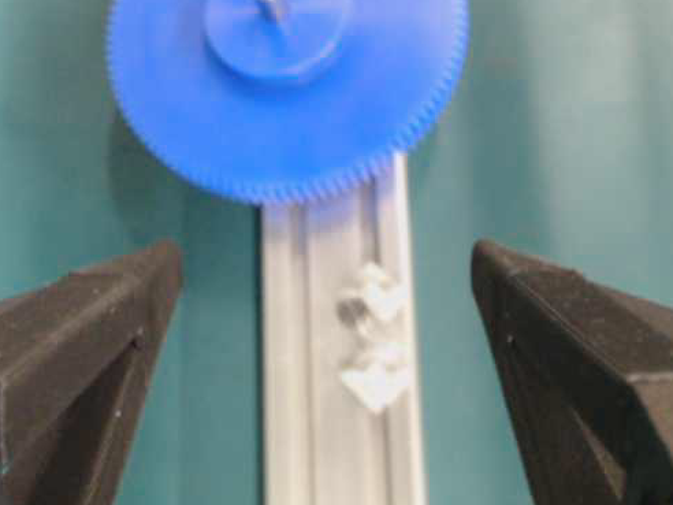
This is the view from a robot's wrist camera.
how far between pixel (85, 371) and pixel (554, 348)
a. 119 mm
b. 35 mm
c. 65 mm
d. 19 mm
c.
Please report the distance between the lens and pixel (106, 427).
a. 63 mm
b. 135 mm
b.
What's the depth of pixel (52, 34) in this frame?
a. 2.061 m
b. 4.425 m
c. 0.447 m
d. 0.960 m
c.
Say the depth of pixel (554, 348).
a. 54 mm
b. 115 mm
b.
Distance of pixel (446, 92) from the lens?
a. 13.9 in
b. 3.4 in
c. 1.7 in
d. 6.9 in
a.
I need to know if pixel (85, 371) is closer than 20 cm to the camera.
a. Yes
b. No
a.
